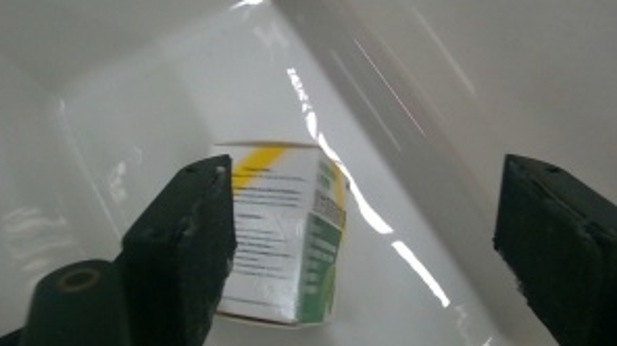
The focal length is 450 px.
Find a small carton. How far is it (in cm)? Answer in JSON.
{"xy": [288, 232], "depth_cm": 17.5}
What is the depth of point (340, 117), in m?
0.233
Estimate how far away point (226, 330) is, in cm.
20.2
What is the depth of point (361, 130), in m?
0.232
